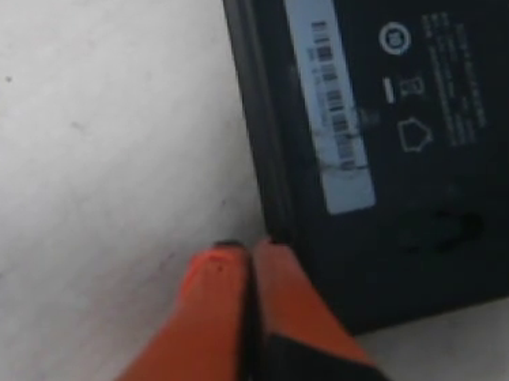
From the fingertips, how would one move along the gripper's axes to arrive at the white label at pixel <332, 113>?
About 1.4 cm right, 3.0 cm up and 0.9 cm forward.
